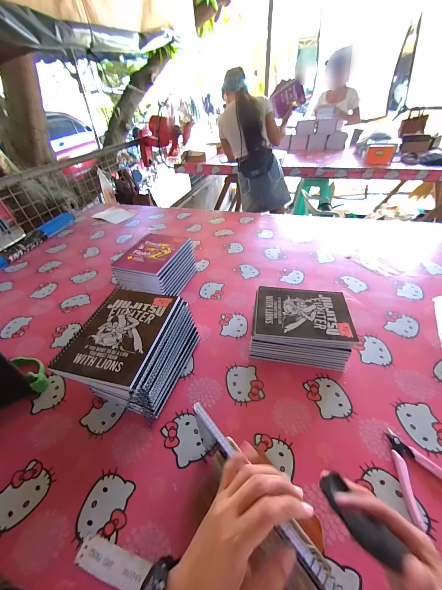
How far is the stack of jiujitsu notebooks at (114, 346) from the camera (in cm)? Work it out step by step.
Edges: (178, 297), (120, 405)
Physical size ≈ 24.9 cm
Size in pixels = √((178 − 120)² + (405 − 297)²) = 123 px
Focal length ≈ 230 px
Distance from the camera = focal length × physical size / size in pixels = 230 × 24.9 / 123 = 46.6 cm
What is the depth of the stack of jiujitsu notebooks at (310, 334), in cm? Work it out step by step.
Edges: (250, 339), (358, 339)
Physical size ≈ 24.8 cm
Size in pixels = 358 − 250 = 108 px
Distance from the camera = focal length × physical size / size in pixels = 230 × 24.8 / 108 = 52.8 cm
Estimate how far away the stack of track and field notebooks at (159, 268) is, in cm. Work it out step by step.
Edges: (112, 265), (196, 264)
Physical size ≈ 25.7 cm
Size in pixels = √((196 − 112)² + (265 − 264)²) = 84 px
Distance from the camera = focal length × physical size / size in pixels = 230 × 25.7 / 84 = 70.4 cm
